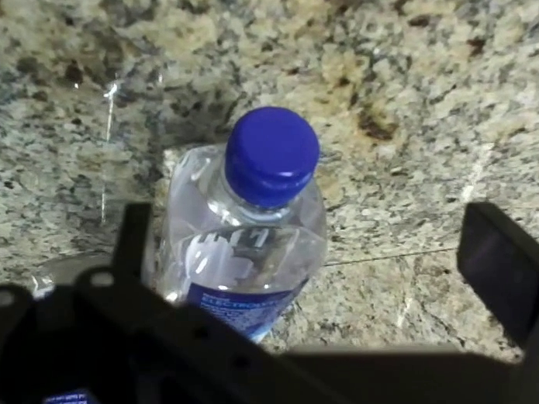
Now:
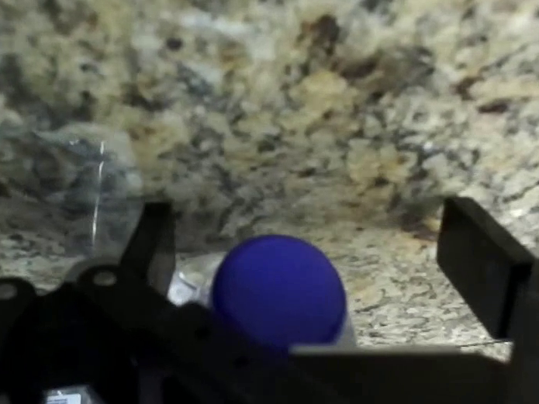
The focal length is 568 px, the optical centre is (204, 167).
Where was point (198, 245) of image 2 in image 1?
[209, 135]
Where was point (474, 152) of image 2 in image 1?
[407, 58]
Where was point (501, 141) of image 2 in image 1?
[425, 50]
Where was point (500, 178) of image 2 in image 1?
[427, 82]
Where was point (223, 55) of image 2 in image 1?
out of view
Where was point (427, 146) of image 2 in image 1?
[376, 51]
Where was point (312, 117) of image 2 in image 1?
[299, 24]
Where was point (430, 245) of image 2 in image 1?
[379, 143]
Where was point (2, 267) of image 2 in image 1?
[58, 151]
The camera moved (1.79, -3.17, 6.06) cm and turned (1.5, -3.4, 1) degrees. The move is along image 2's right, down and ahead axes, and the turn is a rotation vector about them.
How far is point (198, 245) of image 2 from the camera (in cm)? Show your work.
In image 1: (209, 135)
Lens distortion: small
Without the rotation = (209, 135) rotated by (-1.5, 3.4, -1) degrees = (242, 149)
Shift in y = 149 − 245 = -96 px
Pixels from centre = 149 − 167 = -18 px
Depth = (focal length × move down − pixels from centre × move ahead) ÷ shift = (568 × (-3.17) − (-18) × 6.06) ÷ (-96) = (-1800.56 − (-109.08)) ÷ (-96) = -1691.48 ÷ (-96) = 17.6 cm
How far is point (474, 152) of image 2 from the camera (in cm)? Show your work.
In image 1: (407, 58)
Lens distortion: small
Without the rotation = (407, 58) rotated by (-1.5, 3.4, -1) degrees = (443, 67)
Shift in y = 67 − 152 = -85 px
Pixels from centre = 67 − 167 = -100 px
Depth = (focal length × move down − pixels from centre × move ahead) ÷ shift = (568 × (-3.17) − (-100) × 6.06) ÷ (-85) = (-1800.56 − (-606)) ÷ (-85) = -1194.56 ÷ (-85) = 14.1 cm
